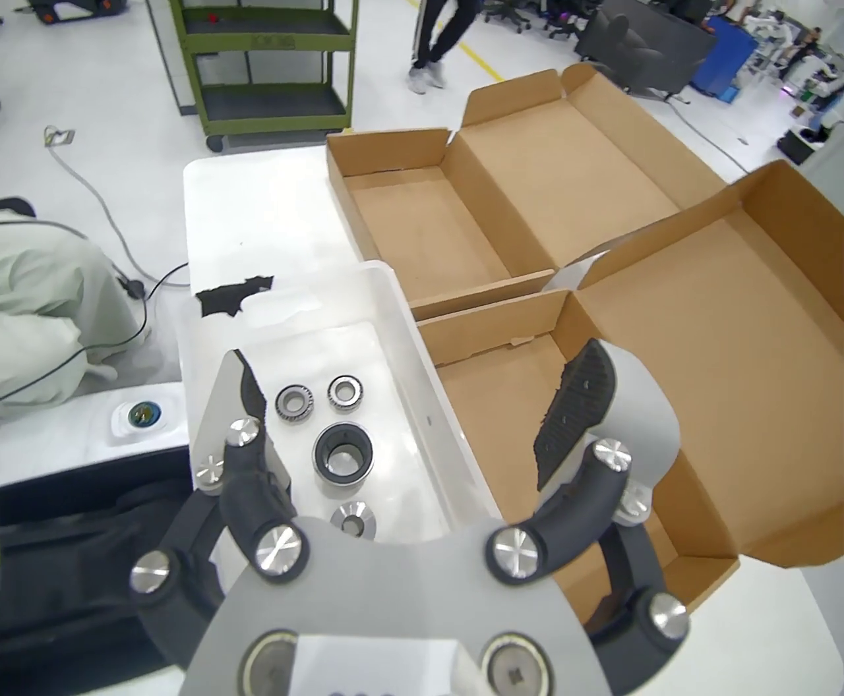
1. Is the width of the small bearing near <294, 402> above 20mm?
Yes
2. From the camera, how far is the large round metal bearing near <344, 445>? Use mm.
307
